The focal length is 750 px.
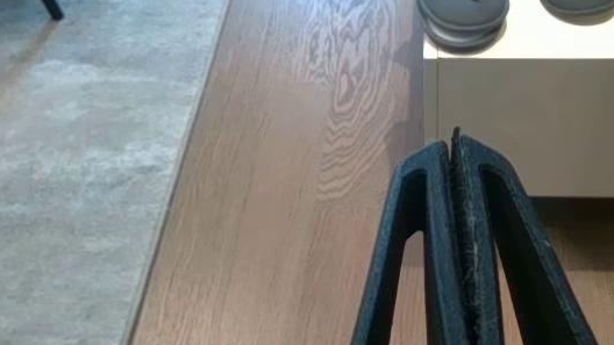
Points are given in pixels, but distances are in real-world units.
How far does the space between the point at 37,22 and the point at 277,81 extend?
0.608 metres

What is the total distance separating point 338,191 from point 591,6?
571mm

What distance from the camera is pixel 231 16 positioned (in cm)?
172.6

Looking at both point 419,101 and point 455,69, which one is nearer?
point 455,69

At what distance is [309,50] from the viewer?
1622 mm

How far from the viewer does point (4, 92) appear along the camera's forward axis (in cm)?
164.6

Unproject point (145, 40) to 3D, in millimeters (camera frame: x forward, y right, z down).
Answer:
(1703, -355, -293)

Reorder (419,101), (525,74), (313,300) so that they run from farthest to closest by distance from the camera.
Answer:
(419,101), (313,300), (525,74)

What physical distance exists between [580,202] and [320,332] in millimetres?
515

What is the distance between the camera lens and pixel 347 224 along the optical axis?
132.2cm

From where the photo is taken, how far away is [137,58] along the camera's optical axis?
1.665 m

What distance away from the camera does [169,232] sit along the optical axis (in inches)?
53.60

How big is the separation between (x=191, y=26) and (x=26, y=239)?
0.610 meters

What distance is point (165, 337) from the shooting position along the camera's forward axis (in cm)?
122.8

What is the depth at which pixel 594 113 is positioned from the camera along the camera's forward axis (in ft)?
3.339

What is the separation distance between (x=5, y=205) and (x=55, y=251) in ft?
0.532

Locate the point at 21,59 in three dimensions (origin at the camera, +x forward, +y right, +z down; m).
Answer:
(1.706, -0.621, -0.246)

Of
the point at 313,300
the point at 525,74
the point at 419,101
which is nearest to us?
the point at 525,74

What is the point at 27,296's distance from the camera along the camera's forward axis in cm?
131.0

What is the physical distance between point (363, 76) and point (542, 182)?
1.730 feet

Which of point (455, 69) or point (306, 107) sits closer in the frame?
point (455, 69)

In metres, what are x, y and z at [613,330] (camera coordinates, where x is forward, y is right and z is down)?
(1.122, 0.477, 0.247)
